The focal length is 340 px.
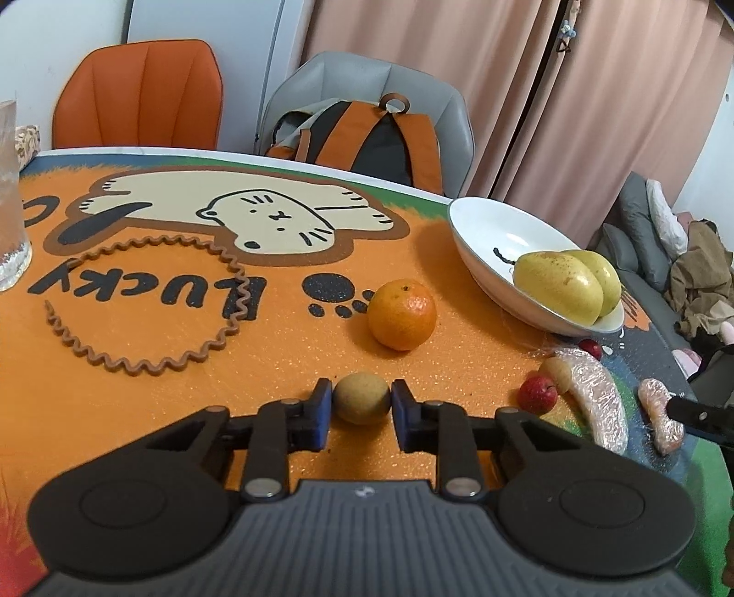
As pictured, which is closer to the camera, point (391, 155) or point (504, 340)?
point (504, 340)

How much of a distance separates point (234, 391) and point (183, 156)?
333 mm

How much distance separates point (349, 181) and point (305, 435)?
1.137ft

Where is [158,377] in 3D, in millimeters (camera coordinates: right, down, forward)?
(-105, 37, 148)

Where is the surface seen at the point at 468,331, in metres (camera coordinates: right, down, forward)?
(0.075, 0.018, 0.238)

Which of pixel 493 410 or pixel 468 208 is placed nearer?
pixel 493 410

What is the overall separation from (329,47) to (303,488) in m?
1.467

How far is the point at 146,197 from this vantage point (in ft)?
0.868

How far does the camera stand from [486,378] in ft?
0.682

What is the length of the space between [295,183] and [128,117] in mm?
715

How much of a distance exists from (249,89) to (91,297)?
2.859ft

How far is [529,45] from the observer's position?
100.7 cm

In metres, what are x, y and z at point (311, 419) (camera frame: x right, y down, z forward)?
(-0.017, 0.037, 0.106)

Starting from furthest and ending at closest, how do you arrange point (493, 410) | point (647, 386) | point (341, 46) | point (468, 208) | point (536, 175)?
point (536, 175) > point (341, 46) > point (468, 208) > point (647, 386) > point (493, 410)

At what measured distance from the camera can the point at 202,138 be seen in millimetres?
734

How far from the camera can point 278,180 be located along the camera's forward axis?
345 mm

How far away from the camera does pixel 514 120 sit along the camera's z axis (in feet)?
4.077

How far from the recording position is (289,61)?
0.768 m

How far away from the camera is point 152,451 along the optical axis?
63 millimetres

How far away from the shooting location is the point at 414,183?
24.08 inches

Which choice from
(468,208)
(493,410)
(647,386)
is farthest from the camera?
(468,208)

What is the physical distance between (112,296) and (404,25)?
1.427 metres

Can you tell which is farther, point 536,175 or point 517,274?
point 536,175
